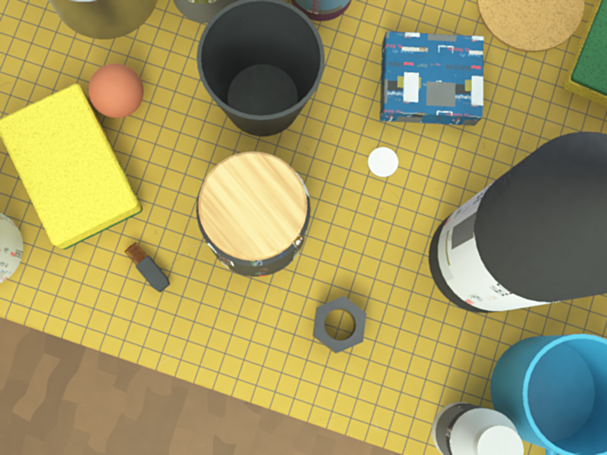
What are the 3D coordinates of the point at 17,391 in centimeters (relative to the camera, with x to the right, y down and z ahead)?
(-48.3, 27.8, 139.8)

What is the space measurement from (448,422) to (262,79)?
0.309 m

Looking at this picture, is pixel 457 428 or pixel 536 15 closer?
pixel 457 428

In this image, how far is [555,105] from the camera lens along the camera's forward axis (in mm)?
690

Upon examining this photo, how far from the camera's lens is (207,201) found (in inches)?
21.81

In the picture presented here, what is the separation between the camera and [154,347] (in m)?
0.650

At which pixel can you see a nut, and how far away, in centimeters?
(356,318), 63.8 centimeters

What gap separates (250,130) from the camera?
649mm

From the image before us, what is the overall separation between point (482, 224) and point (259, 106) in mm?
252

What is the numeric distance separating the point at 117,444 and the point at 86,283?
815 mm

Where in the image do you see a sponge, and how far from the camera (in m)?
(68, 167), 0.637 m

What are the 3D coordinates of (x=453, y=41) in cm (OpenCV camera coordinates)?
(12.1, -15.0, 66.6)

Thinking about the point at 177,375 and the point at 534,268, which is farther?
the point at 177,375

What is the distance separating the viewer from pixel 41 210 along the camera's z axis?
63.1 cm

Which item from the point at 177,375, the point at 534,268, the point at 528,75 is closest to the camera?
the point at 534,268

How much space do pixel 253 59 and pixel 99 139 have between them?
0.140 m

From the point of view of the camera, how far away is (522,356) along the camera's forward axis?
23.68 inches

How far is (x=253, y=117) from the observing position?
578 mm

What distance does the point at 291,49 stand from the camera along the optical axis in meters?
0.641
